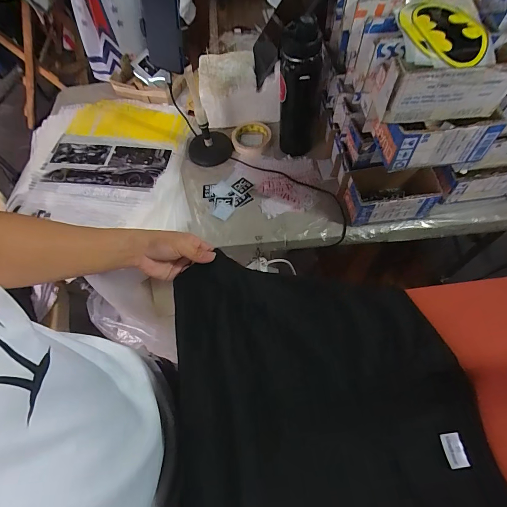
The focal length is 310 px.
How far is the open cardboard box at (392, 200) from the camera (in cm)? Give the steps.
Edge pixels: (343, 199), (441, 187)
Physical span ≈ 19.7 cm
Span in the image = √((441 - 343)² + (199 - 187)²) = 99 px
Depth = focal length × physical span / span in the image = 310 × 19.7 / 99 = 61.7 cm
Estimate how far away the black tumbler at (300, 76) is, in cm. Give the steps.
Edge pixels: (301, 16), (301, 156)
Physical span ≈ 28.9 cm
Span in the image = 156 - 16 = 140 px
Depth = focal length × physical span / span in the image = 310 × 28.9 / 140 = 64.0 cm
